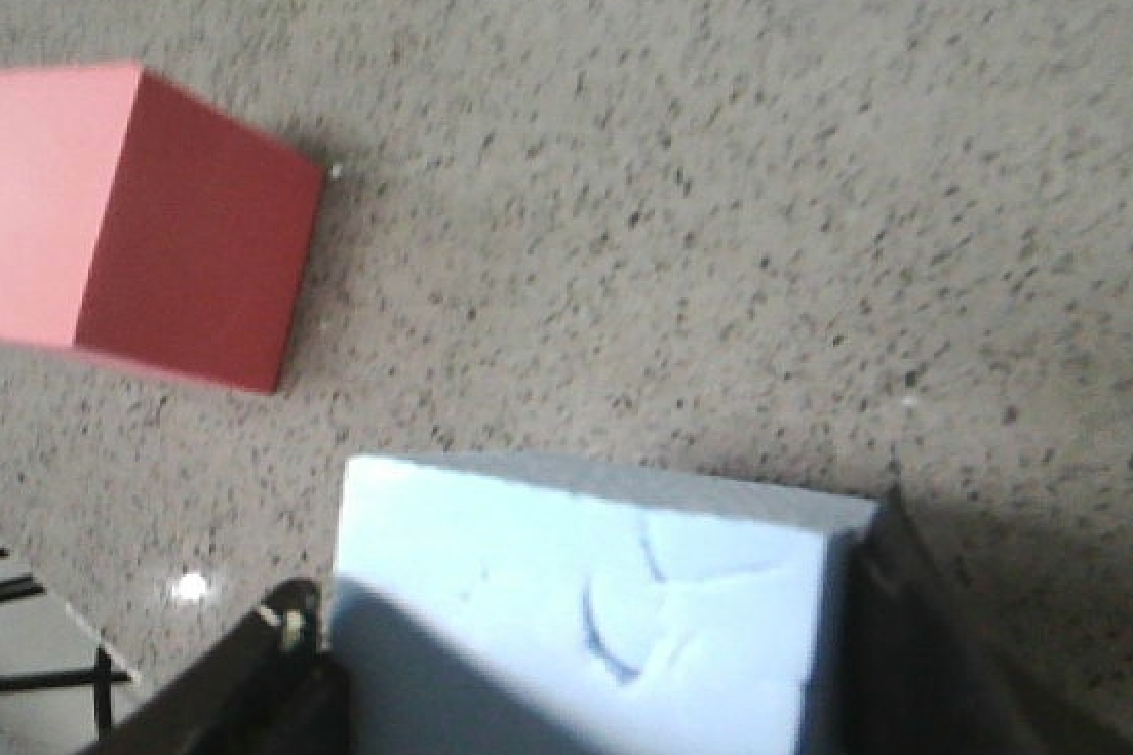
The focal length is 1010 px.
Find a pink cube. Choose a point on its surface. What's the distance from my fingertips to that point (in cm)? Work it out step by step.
Where the fingertips would meet: at (592, 649), depth ≈ 11.7 cm
Pink cube: at (124, 226), depth ≈ 21.5 cm
Forward = object depth - fingertip depth = 21.5 - 11.7 = 9.8 cm
Right of the fingertips ≈ -9.6 cm
Down from the fingertips ≈ -6.3 cm
Straight-line distance = sqrt(forward^2 + right^2 + down^2) = sqrt(9.8^2 + (-9.6)^2 + (-6.3)^2) = 15.1 cm
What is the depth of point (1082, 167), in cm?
18.2
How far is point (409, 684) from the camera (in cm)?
9.7
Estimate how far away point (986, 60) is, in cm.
19.4
